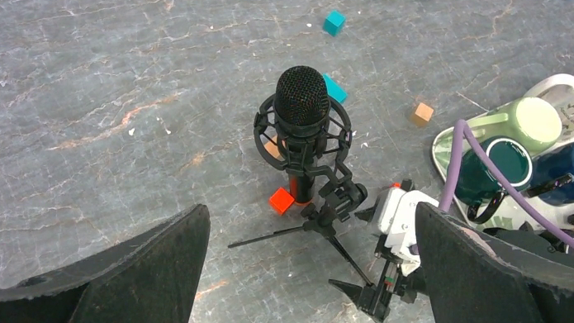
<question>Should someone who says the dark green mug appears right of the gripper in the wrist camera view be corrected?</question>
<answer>No</answer>
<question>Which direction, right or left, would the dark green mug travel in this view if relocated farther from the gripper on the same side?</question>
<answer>Right</answer>
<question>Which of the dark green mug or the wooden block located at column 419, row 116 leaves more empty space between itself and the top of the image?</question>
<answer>The dark green mug</answer>
